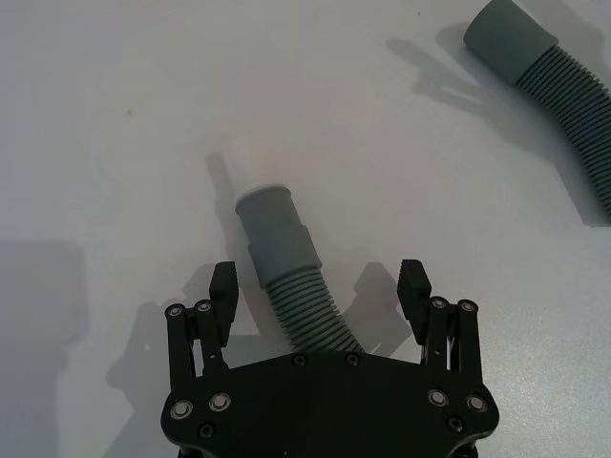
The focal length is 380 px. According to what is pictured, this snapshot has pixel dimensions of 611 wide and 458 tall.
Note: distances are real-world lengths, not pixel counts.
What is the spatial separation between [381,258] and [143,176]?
122mm

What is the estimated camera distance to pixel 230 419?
0.311ft

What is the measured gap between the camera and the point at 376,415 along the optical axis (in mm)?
95

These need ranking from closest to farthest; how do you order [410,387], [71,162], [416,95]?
[410,387] < [71,162] < [416,95]

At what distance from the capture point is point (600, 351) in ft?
0.629

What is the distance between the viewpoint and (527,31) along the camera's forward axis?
7.44 inches

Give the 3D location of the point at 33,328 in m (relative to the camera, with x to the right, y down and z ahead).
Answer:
(-0.111, 0.040, 0.152)

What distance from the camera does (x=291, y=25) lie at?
0.722ft

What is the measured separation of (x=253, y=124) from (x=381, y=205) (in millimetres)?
79

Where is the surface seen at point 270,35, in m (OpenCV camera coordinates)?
(-0.019, -0.112, 0.215)

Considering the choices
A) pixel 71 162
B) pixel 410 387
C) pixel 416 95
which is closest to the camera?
pixel 410 387

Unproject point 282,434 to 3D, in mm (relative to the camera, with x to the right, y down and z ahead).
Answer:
(-5, 49, 90)

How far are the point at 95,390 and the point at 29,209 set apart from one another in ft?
0.279

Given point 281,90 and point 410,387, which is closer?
point 410,387

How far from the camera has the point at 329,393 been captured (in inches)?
3.98

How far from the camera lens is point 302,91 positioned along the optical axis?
0.208 metres

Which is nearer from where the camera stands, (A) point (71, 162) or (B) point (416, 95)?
(A) point (71, 162)

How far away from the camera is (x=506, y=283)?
196 mm

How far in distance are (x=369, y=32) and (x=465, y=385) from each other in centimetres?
20.6

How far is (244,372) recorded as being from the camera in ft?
0.358

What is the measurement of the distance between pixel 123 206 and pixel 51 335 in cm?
6.1

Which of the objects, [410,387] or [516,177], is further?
[516,177]

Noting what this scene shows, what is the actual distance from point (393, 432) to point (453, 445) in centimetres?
1.5
